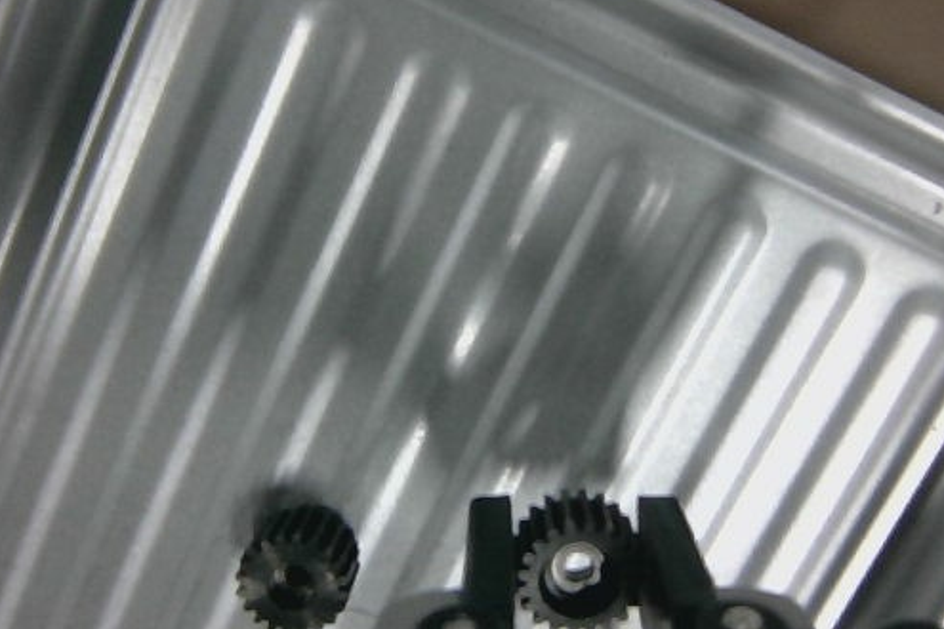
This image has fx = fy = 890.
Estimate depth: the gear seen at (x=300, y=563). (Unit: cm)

Its depth is about 20.0 centimeters.

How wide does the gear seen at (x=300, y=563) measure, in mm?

25 millimeters or so.

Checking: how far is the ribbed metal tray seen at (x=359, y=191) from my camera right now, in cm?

It's 20.2 centimeters away.

